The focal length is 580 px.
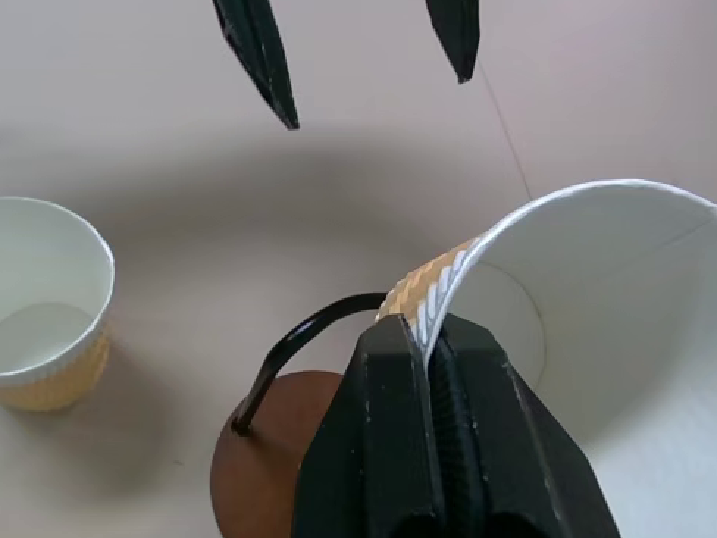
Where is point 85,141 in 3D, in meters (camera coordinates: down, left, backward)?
(-0.074, 0.159, -0.336)

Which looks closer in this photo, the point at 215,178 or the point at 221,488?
the point at 221,488

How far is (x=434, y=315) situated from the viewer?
0.08 metres

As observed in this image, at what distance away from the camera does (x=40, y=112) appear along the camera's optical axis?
0.34 m

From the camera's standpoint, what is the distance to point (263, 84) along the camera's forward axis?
20.4 cm

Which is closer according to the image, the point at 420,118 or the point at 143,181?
the point at 143,181

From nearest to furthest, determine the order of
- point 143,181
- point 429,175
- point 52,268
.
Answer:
1. point 52,268
2. point 143,181
3. point 429,175

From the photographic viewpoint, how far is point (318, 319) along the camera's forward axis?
0.19 m

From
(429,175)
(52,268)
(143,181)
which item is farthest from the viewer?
(429,175)

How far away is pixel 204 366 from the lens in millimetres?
300

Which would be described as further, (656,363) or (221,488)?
(221,488)

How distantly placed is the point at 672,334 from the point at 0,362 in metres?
0.28

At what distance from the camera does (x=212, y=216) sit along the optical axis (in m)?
0.34

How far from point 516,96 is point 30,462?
42.5 cm

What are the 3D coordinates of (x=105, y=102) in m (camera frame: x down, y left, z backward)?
(-0.102, 0.155, -0.352)

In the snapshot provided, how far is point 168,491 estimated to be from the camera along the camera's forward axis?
0.884 feet

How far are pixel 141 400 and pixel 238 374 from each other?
0.05 meters

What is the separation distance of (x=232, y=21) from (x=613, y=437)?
0.17 m

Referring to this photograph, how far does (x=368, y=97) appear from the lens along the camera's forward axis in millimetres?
421

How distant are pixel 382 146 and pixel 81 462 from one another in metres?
0.27

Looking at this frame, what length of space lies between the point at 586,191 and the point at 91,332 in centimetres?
19.0

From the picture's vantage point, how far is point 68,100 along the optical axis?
34.5 cm

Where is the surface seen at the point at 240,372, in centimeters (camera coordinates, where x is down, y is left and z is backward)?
(5.5, 6.2, -30.4)
